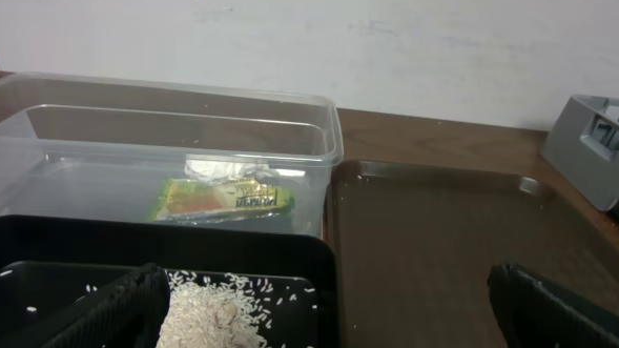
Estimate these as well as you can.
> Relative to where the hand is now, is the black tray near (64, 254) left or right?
left
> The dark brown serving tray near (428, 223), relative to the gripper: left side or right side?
right
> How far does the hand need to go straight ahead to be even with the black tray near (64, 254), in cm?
14.1 cm
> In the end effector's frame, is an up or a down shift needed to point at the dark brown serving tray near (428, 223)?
down
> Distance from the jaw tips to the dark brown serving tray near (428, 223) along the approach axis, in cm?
23.1 cm
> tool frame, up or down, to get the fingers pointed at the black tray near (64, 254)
down
